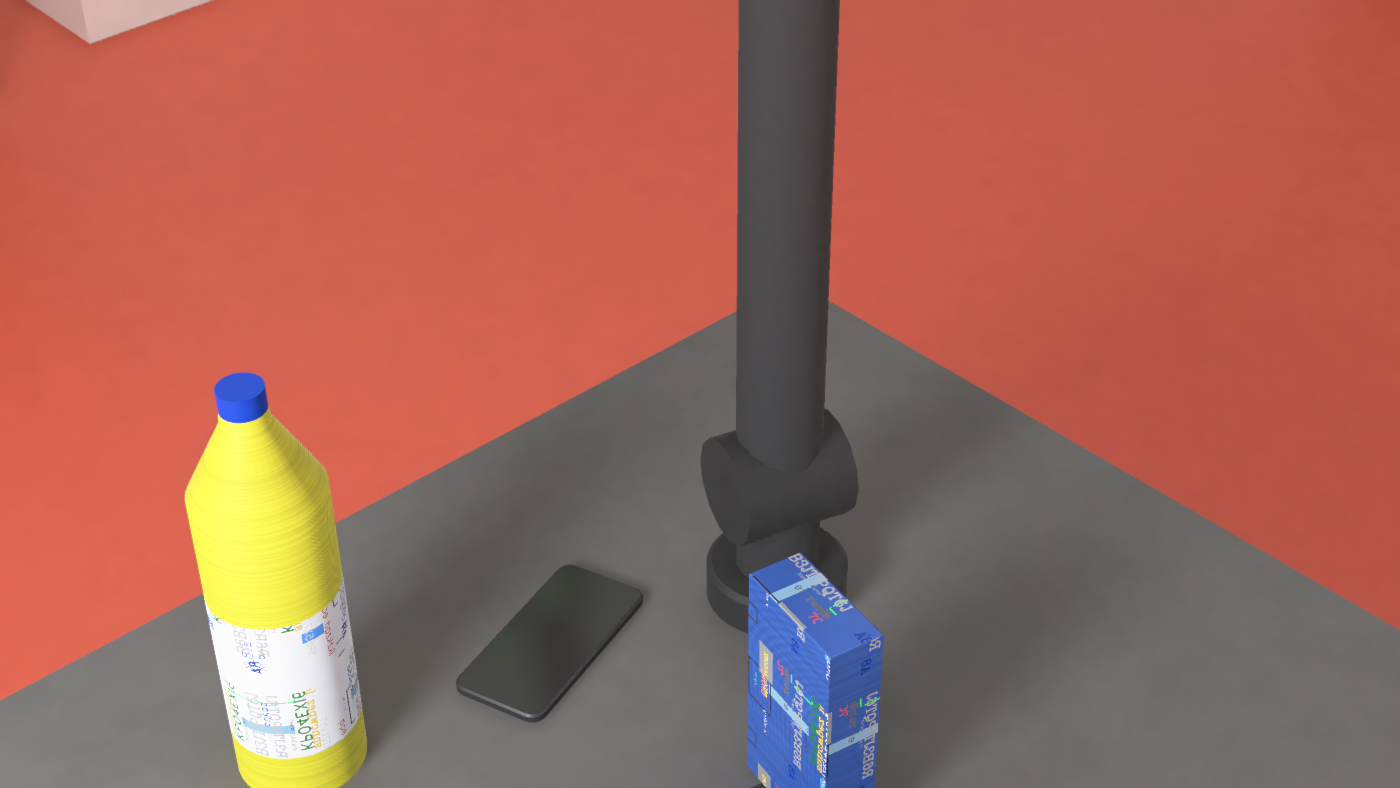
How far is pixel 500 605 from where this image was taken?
1.555 meters

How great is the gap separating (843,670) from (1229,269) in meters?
1.901

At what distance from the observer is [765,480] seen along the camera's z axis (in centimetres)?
145.0

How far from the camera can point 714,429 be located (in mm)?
1724

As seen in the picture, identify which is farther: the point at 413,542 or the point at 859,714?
the point at 413,542

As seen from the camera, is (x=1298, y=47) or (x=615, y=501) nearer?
(x=615, y=501)

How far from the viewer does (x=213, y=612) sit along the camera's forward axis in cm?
132.1

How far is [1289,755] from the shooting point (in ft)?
4.683

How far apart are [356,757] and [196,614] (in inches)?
8.28

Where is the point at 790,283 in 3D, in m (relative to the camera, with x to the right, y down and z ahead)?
(0.059, -0.072, 1.360)

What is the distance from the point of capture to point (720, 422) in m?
1.732

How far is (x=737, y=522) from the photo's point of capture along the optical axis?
1473 mm

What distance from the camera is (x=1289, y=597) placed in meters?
1.555

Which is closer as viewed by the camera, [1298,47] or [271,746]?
[271,746]

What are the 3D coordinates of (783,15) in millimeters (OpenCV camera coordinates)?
(50, -225, 1245)

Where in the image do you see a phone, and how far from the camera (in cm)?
[549,643], 151.0 cm

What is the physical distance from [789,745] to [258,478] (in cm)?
37.8

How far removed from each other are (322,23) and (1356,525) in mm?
2000

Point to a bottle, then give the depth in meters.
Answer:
(275, 597), 1.296 meters
